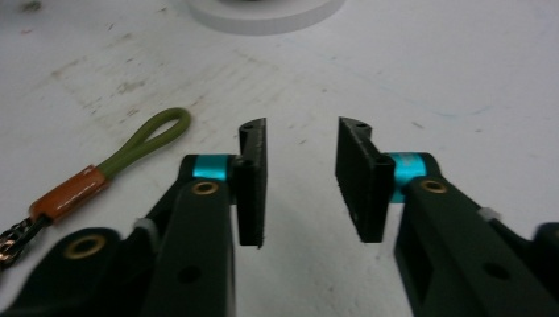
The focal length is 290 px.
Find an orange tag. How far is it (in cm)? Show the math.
Location: (77, 190)
Opposite edges: (60, 185), (75, 207)
Apparent size = √((75 - 60)² + (207 - 185)²) = 27 px
True size ≈ 1.5 cm
Distance from the camera = focal length · true size / apparent size = 290 · 1.5 / 27 = 16.1 cm
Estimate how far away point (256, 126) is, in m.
0.11
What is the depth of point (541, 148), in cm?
16.7
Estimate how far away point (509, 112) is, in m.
0.18
